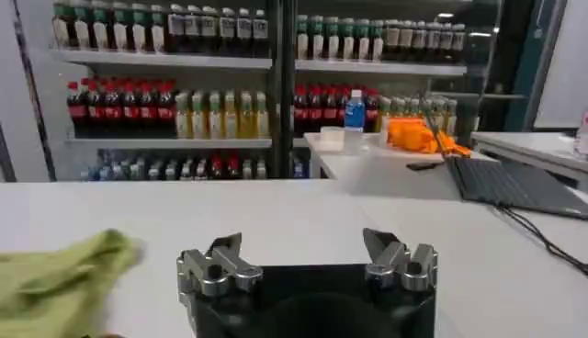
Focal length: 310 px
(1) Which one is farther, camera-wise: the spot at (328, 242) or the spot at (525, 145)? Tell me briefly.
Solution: The spot at (525, 145), by depth.
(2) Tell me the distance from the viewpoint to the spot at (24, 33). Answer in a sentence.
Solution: Its depth is about 1092 mm.
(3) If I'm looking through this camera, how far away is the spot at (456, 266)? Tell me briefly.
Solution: Estimated at 429 mm.
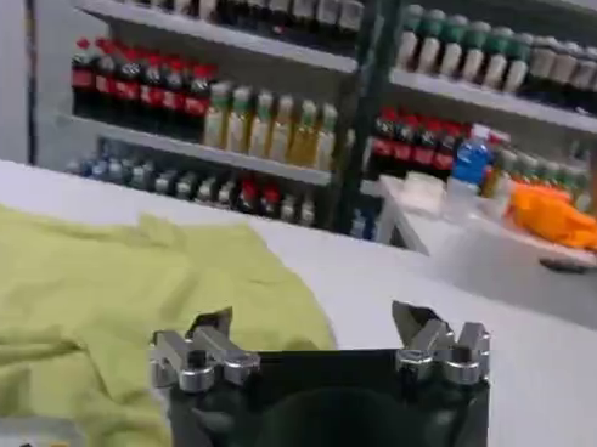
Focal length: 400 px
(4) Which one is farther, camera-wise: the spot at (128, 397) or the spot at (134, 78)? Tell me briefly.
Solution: The spot at (134, 78), by depth.
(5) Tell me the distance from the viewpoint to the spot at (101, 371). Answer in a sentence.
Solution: Its depth is about 267 mm.
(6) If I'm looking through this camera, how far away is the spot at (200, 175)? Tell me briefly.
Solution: Estimated at 1504 mm.
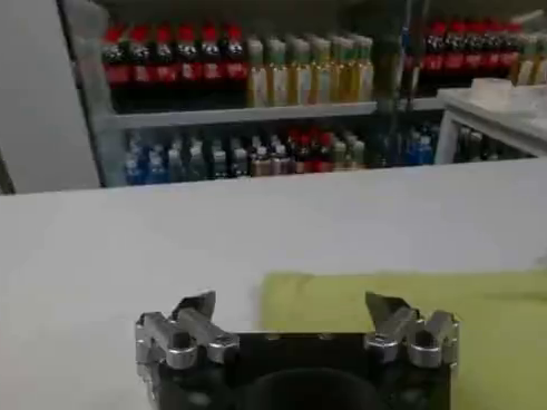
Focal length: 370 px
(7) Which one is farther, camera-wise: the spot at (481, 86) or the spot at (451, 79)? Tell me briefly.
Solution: The spot at (451, 79), by depth.
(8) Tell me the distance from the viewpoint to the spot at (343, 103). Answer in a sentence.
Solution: Its depth is about 1255 mm.
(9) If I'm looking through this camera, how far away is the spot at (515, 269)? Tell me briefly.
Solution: Estimated at 348 mm.
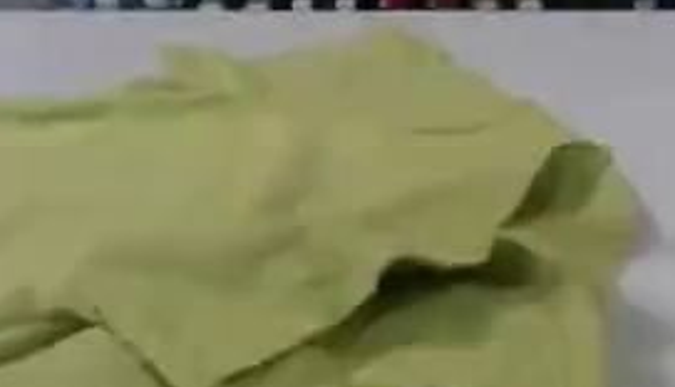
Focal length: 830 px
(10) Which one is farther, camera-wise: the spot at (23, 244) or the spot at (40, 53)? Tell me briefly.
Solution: The spot at (40, 53), by depth.
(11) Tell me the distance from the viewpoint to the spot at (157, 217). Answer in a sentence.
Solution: Its depth is about 338 mm.
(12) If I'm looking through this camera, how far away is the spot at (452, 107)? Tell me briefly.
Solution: Estimated at 414 mm.
